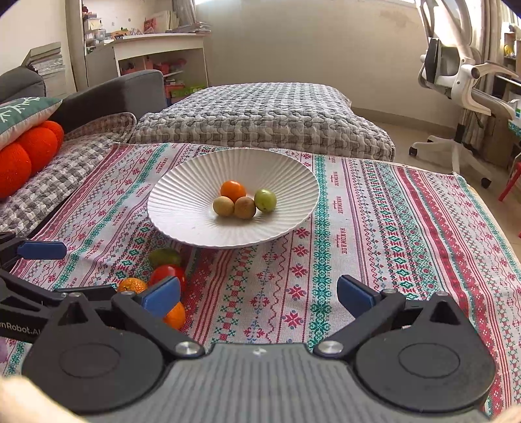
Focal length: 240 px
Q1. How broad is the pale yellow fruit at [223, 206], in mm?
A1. about 27mm

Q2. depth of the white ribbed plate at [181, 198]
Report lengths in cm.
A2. about 30.6cm

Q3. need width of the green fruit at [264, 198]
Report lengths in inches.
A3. about 1.0in

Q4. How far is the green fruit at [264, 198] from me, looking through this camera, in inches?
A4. about 10.9in

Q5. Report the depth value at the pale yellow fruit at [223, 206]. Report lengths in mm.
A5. about 290mm

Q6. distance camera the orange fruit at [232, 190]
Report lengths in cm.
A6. about 30.4cm

